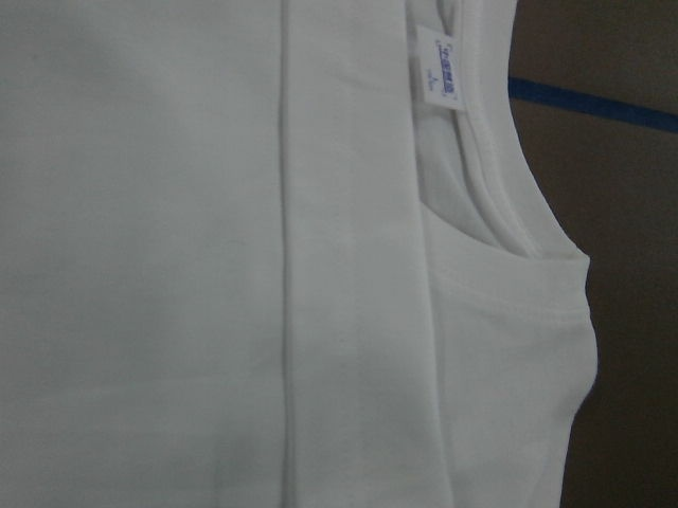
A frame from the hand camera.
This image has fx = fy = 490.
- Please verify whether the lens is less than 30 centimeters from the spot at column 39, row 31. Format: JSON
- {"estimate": true}
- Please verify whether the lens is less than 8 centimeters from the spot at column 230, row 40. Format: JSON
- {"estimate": false}
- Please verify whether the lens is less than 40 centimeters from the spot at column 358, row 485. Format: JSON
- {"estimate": true}
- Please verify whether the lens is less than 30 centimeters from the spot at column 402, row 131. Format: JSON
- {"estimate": true}
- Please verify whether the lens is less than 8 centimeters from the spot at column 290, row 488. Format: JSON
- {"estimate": false}
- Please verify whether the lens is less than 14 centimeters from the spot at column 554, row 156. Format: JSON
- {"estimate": false}
